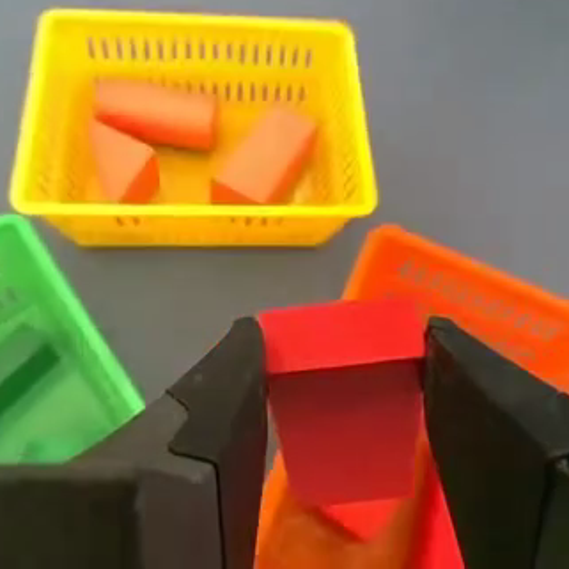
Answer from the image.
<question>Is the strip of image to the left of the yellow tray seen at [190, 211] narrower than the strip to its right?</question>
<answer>yes</answer>
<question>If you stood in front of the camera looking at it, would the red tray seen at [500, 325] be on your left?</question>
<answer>yes</answer>
